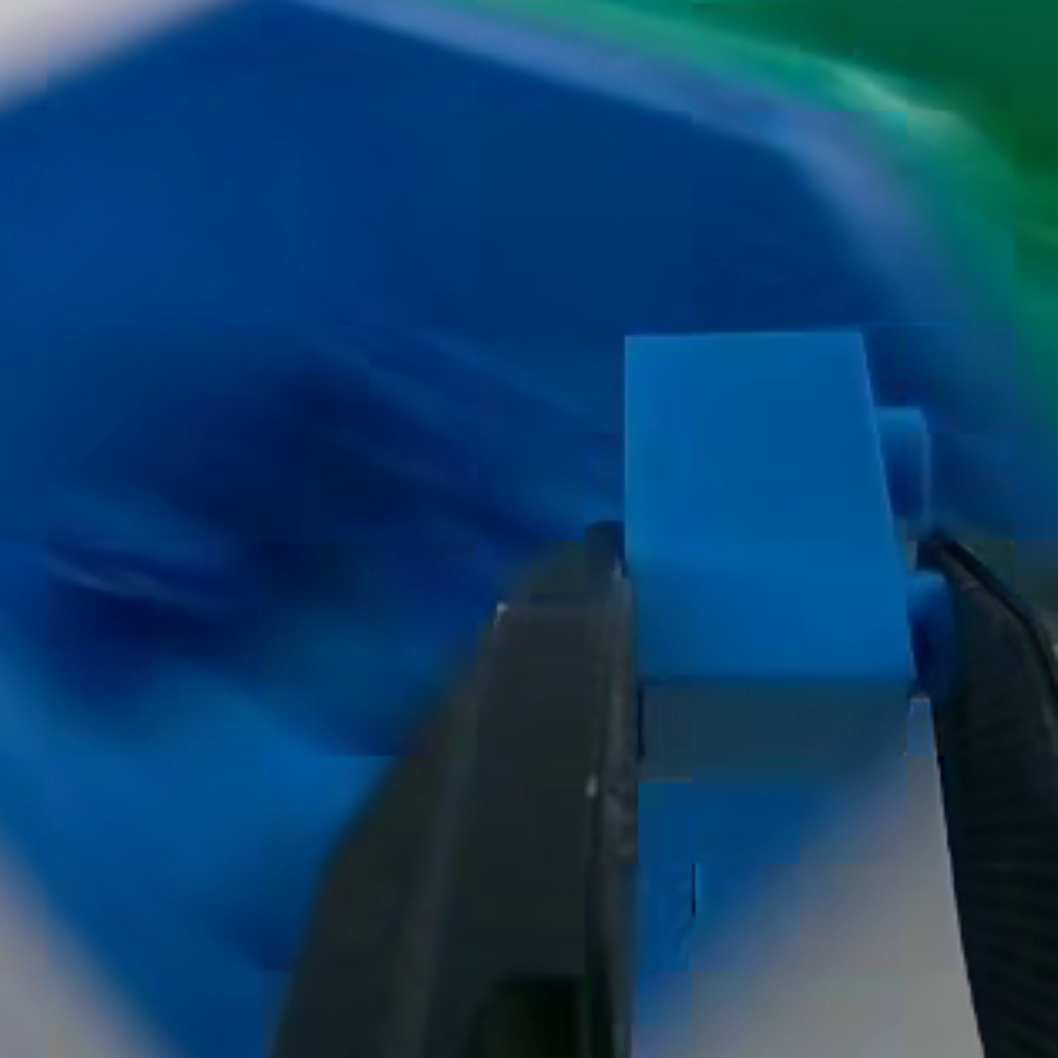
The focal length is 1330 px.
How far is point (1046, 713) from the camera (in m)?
0.069
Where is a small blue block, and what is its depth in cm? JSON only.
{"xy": [764, 539], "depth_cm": 9.2}
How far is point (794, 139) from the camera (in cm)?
15.7
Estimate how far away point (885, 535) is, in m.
0.091
